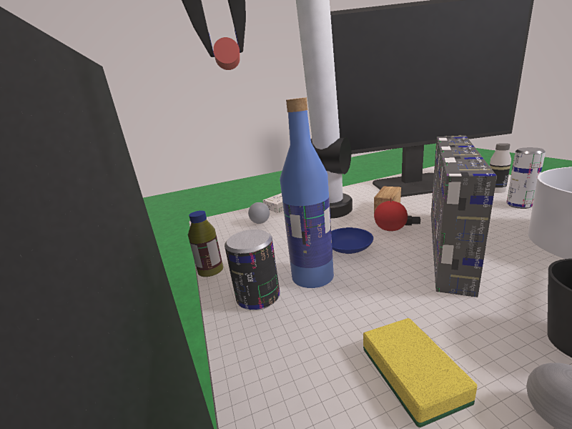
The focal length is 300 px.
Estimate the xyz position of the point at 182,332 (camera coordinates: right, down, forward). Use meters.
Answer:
(-0.332, 0.378, 0.956)

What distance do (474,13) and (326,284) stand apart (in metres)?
0.81

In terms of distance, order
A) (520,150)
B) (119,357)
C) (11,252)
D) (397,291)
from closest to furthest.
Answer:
(11,252), (119,357), (397,291), (520,150)

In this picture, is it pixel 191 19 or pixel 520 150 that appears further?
pixel 520 150

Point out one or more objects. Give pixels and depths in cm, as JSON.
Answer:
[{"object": "can", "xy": [253, 269], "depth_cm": 43.6}, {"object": "monitor", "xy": [427, 76], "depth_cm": 81.4}, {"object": "box", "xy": [460, 214], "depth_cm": 40.4}, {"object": "cylinder", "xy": [227, 53], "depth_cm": 40.8}]

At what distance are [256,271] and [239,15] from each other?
36.1 cm

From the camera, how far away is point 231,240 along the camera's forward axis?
459mm

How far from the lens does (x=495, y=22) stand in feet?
2.56

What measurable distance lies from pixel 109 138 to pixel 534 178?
913 mm

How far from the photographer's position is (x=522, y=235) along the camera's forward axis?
0.59m

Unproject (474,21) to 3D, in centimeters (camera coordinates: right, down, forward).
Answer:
(49.0, -50.3, 77.5)

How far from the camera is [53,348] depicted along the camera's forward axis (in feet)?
0.79

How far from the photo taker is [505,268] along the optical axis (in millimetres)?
496

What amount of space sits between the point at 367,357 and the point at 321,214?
0.674 feet

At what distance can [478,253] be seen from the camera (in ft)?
1.36

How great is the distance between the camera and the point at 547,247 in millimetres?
525

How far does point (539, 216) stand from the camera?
0.54 m

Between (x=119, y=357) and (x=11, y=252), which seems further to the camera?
(x=119, y=357)
